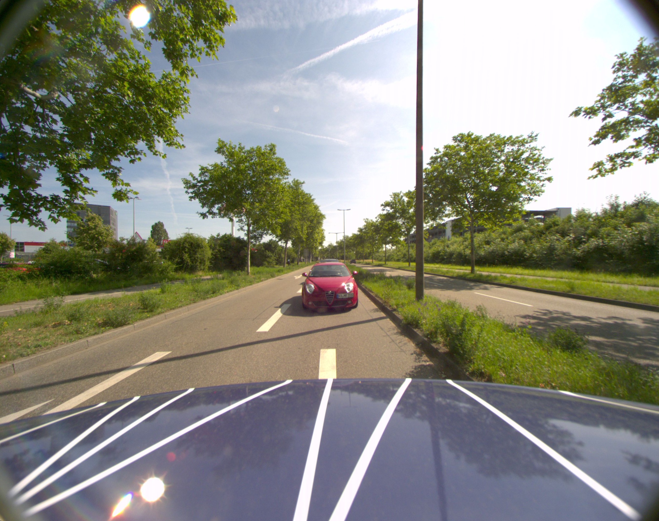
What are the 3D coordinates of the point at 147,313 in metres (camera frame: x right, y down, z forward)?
(-5.06, 1.39, 6.39)

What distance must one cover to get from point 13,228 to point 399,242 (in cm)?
4571

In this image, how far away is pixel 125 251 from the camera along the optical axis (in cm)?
1553

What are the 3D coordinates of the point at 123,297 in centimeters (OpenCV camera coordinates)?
(-999, 163, 1114)

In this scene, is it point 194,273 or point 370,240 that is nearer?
point 194,273

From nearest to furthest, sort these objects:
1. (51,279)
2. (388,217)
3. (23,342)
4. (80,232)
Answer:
(23,342) < (51,279) < (80,232) < (388,217)

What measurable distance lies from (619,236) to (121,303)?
31972mm

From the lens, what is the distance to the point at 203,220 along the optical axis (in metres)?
16.7

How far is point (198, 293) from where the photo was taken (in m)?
10.3

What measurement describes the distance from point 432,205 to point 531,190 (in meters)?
6.78

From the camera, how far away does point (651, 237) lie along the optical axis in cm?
1602

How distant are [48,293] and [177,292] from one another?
5.94 metres

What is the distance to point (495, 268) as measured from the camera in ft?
93.9

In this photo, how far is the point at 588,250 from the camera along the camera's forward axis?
1959cm

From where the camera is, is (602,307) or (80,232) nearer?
(602,307)

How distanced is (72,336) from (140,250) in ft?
46.9

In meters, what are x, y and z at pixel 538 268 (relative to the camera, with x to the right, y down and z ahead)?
(21.75, 0.52, 24.19)

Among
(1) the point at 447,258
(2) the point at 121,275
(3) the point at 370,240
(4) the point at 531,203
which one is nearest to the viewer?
(2) the point at 121,275

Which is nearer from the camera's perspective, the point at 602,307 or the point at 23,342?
the point at 23,342

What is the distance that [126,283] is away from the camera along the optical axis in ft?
50.3

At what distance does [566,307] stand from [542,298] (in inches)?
87.3

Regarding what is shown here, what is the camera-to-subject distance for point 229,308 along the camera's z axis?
8275mm

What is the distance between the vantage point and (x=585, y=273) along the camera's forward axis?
1867cm
